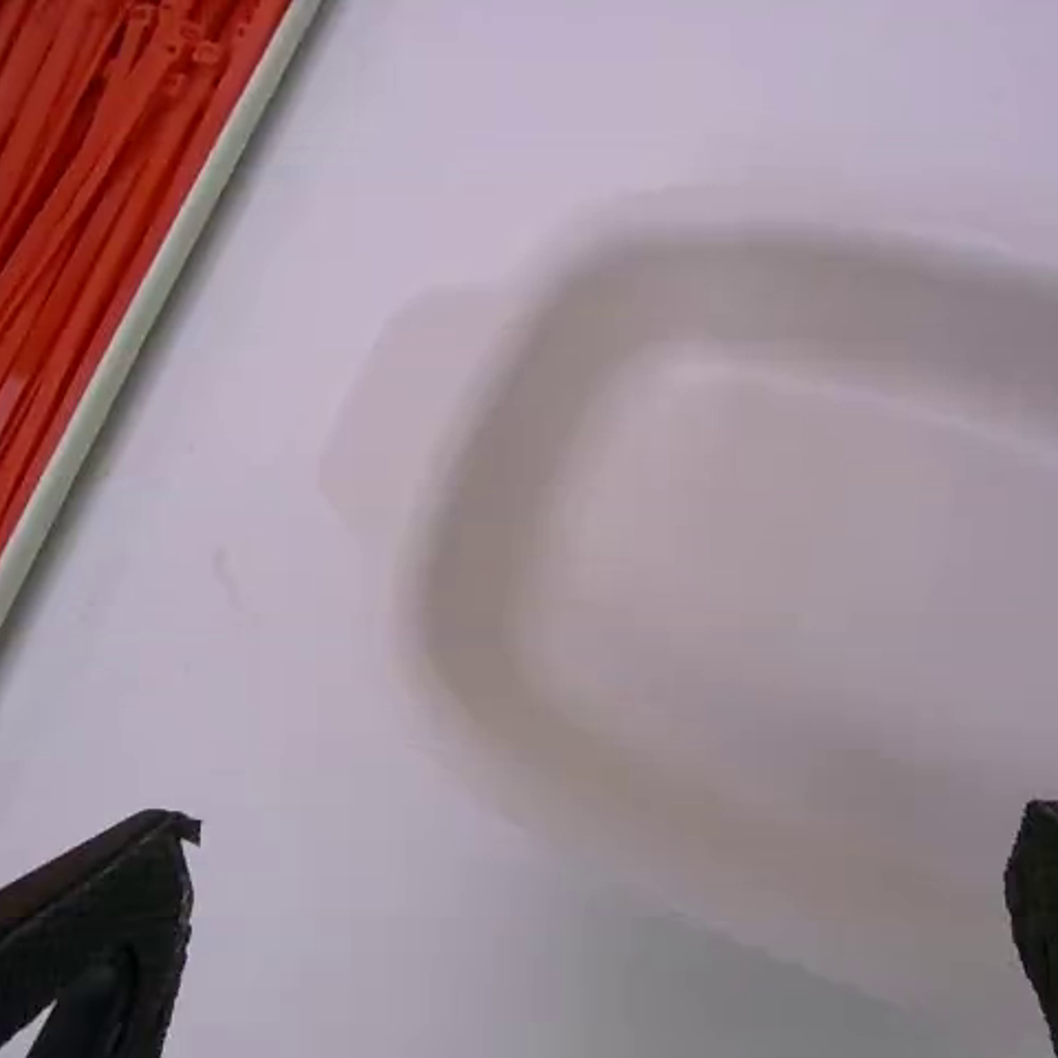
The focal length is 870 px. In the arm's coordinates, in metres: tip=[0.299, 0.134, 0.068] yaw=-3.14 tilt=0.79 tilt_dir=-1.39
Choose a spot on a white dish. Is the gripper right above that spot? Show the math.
White dish: at (845, 545)
Spot straight below the gripper: (688, 843)
Error right in the picture ≈ 0.038 m
Error up in the picture ≈ 0.065 m
Picture right, in the arm's axes = (cos(yaw), sin(yaw)) = (cos(-3.14), sin(-3.14)) = (-1.000, -0.002)
Picture up, in the arm's axes = (-sin(yaw), cos(yaw)) = (0.002, -1.000)
Move = error right · picture right + error up · picture up = 0.038 · (-1.000, -0.002) + 0.065 · (0.002, -1.000) = (-0.038, -0.065) m
Goal = tip + move = (0.299, 0.134) + (-0.038, -0.065) = (0.261, 0.069) m
Length of the move = √((-0.038)² + (-0.065)²) = 0.075 m
Lined up (within 0.02 m)? 0.075 ≥ 0.02, so no
